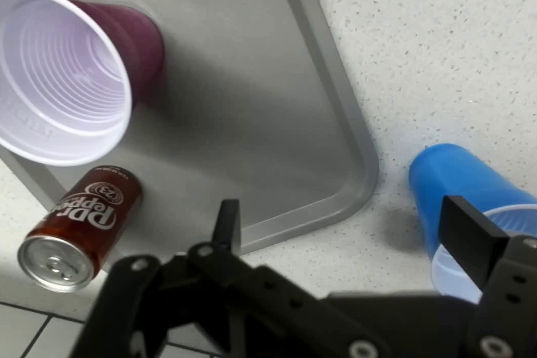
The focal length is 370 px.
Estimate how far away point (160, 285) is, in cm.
10.5
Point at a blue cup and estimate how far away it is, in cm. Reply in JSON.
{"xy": [455, 175], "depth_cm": 26.9}
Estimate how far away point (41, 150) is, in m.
0.21
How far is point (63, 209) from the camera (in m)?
0.28
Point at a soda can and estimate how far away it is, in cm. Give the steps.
Pixel: (81, 220)
Edges: (35, 282), (136, 177)
Apparent size = √((136 − 35)² + (282 − 177)²) = 146 px
Physical size ≈ 11.5 cm
Distance from the camera = focal length × physical size / apparent size = 370 × 11.5 / 146 = 29.1 cm
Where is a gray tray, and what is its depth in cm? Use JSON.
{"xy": [246, 118], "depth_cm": 32.0}
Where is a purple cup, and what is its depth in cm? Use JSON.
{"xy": [53, 78], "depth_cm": 23.9}
